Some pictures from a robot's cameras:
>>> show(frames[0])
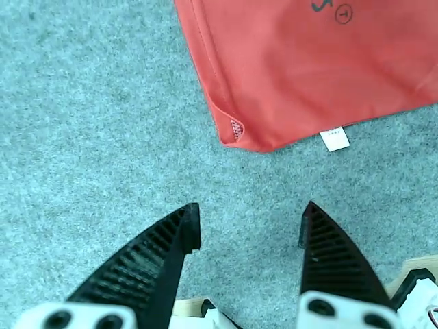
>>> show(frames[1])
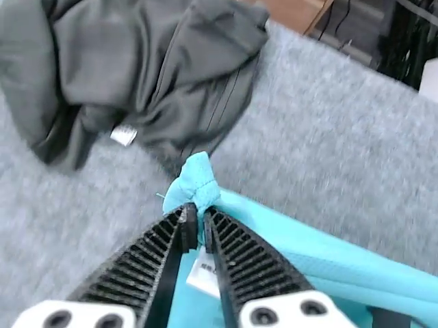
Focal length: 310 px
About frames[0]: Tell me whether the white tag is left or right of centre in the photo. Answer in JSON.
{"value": "right"}
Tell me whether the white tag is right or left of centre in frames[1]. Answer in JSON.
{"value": "left"}
